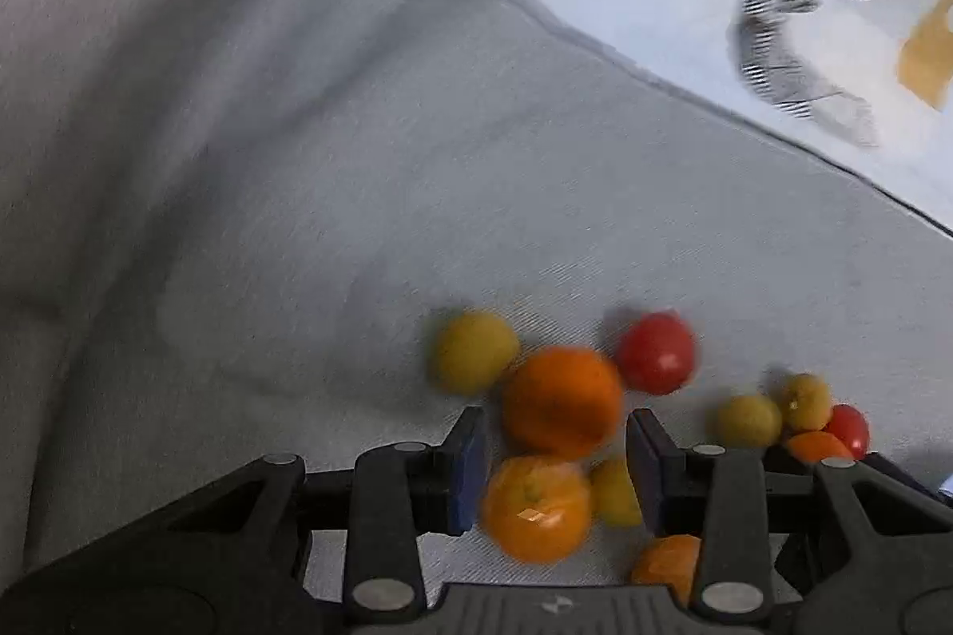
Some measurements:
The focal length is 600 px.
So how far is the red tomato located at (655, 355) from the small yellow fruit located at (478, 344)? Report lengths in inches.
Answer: It comes to 2.6 inches.
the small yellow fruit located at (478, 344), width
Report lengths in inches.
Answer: Maybe 1.0 inches.
